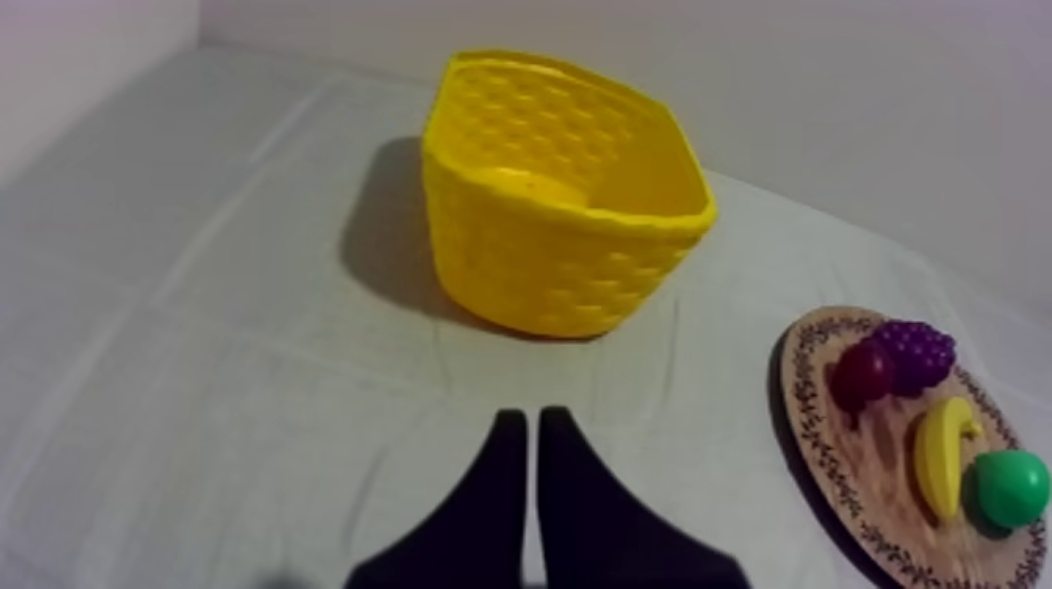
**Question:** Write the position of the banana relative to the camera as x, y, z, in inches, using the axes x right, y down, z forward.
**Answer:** 13.5, 3.9, 15.6

